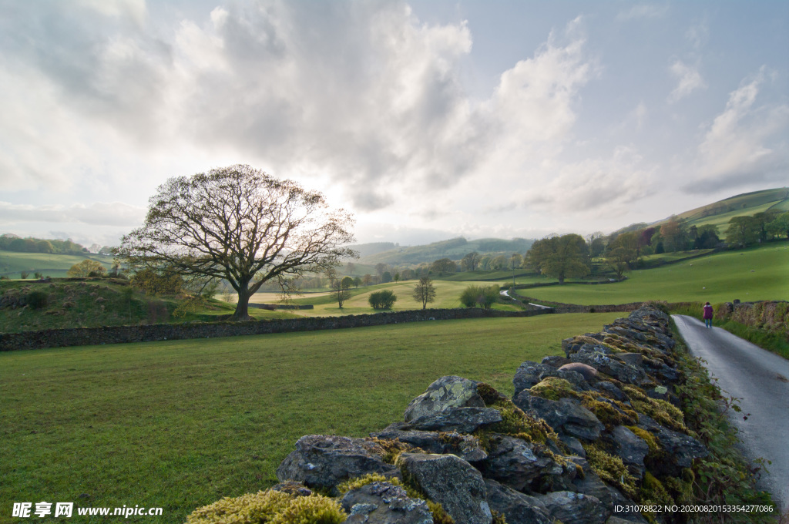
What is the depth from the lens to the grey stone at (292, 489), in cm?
277.5
